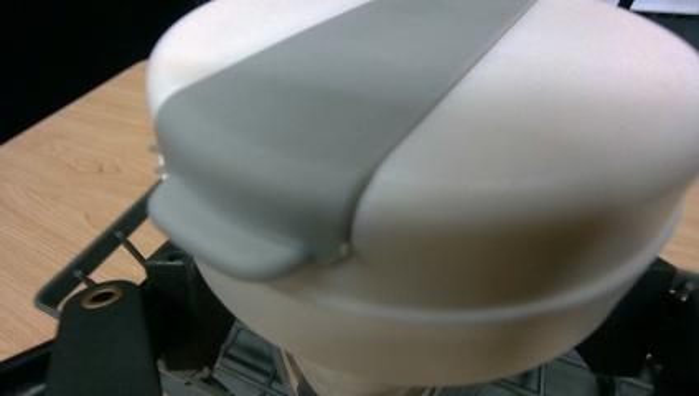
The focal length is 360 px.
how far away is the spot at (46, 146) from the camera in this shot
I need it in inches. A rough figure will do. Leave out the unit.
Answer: 15
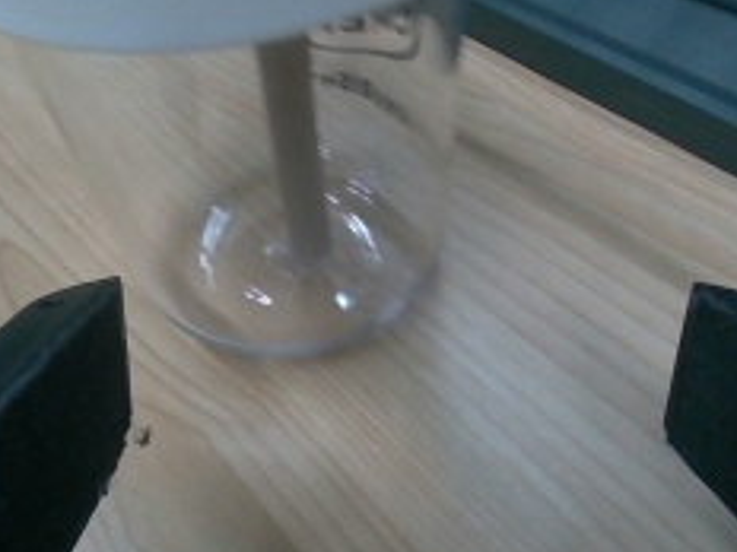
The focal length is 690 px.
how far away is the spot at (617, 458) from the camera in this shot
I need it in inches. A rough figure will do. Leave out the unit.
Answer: 5
